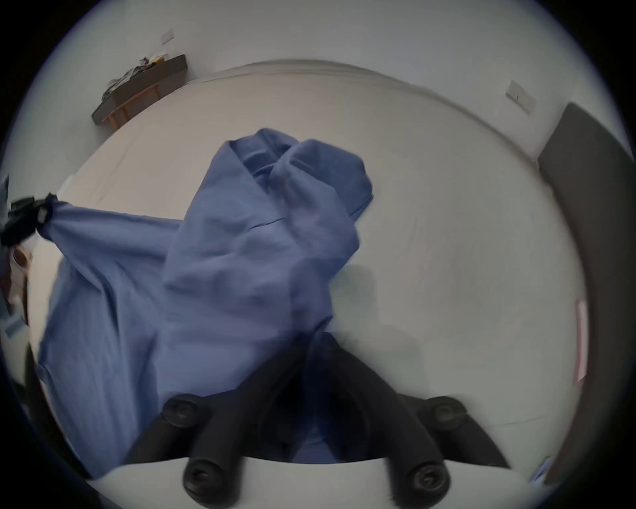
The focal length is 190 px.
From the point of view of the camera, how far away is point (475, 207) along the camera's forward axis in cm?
18.5

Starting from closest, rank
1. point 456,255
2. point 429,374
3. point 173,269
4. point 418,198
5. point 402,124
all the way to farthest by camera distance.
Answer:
point 429,374 → point 173,269 → point 456,255 → point 418,198 → point 402,124

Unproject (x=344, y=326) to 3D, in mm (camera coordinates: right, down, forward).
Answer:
(18, 49, 121)

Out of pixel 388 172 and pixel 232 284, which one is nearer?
pixel 232 284

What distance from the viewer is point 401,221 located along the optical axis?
0.164 meters

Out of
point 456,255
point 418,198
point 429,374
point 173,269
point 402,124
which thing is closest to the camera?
point 429,374

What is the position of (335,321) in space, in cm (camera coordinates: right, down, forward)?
(1.2, 4.5, 12.1)

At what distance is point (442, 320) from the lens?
124 millimetres

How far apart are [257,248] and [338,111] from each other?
11.65 inches

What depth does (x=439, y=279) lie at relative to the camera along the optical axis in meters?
0.140

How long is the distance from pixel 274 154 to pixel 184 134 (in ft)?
0.789

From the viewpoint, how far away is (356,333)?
0.393ft

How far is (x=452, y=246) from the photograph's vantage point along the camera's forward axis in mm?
155

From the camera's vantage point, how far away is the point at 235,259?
0.441 feet

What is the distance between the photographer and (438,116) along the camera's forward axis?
1.109 ft

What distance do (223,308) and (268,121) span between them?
283mm

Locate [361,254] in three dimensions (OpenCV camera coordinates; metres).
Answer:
(0.034, 0.000, 0.145)

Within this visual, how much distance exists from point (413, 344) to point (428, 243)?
91 mm

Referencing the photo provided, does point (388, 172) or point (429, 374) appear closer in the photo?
point (429, 374)

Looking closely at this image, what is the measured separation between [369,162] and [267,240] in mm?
154

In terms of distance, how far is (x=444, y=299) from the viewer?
0.132m

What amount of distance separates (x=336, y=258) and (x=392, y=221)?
7.1 centimetres

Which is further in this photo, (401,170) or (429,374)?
(401,170)
